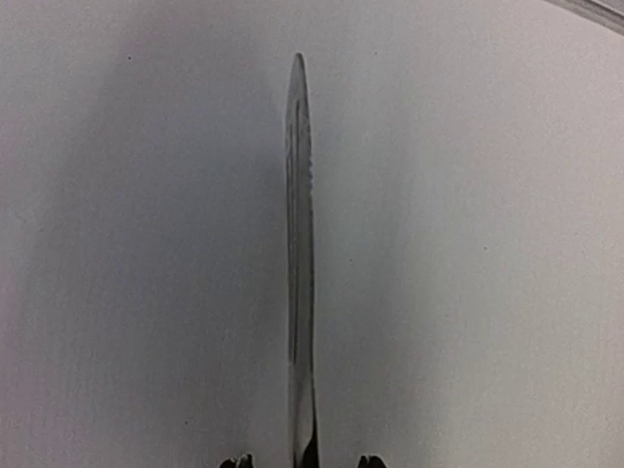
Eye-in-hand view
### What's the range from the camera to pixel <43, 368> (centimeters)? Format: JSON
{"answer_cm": 9.3}

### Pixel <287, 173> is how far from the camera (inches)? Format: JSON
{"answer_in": 4.3}

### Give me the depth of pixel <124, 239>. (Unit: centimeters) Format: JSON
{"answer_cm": 10.2}

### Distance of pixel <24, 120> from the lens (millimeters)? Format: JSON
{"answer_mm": 106}

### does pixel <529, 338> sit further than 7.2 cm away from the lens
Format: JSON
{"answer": true}

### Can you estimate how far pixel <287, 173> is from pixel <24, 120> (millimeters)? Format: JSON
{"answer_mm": 75}

